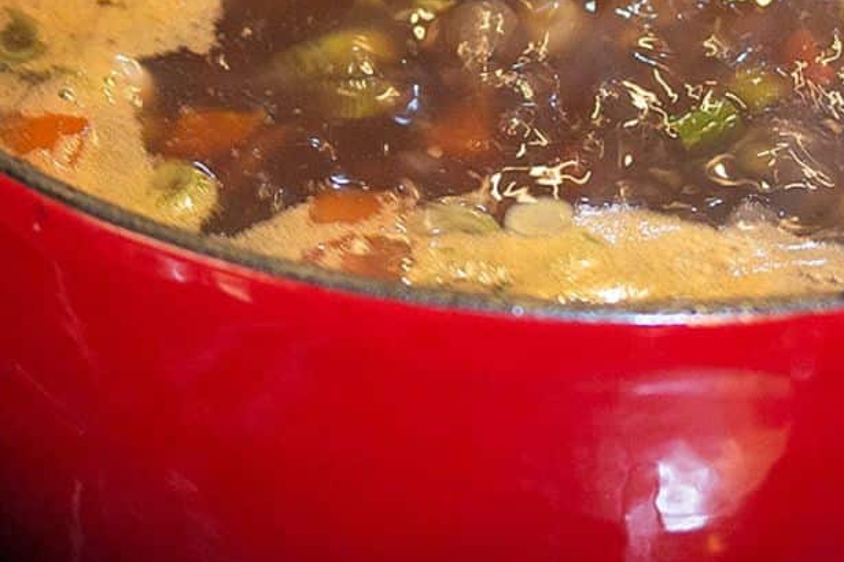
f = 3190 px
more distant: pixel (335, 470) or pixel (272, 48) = pixel (272, 48)
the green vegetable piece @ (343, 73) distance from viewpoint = 50 cm
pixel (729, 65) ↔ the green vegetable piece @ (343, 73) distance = 6 cm
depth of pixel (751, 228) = 47 cm
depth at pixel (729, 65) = 50 cm
